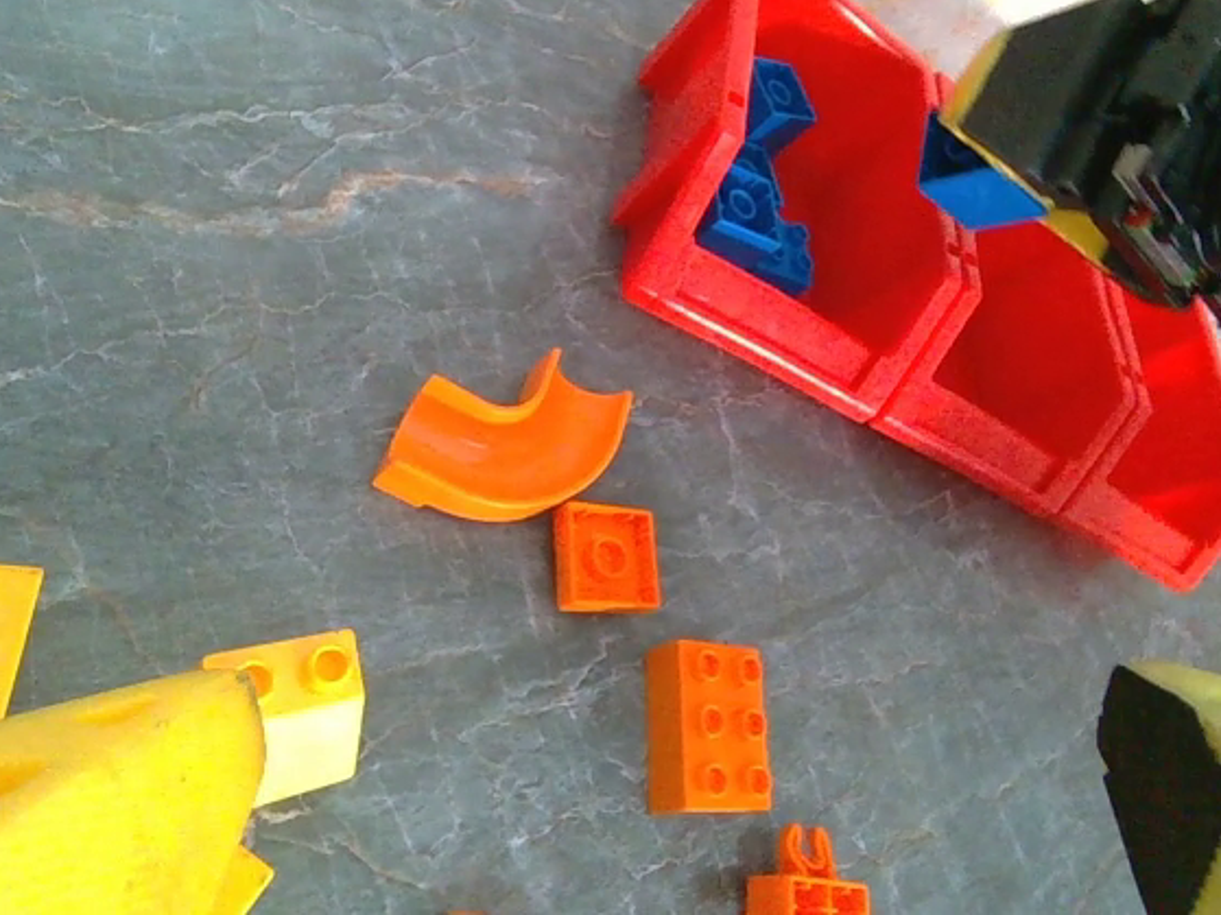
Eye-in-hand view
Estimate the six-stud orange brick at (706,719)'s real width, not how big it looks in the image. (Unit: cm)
3.5
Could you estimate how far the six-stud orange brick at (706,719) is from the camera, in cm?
25.3
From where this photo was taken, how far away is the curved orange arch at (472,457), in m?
0.252
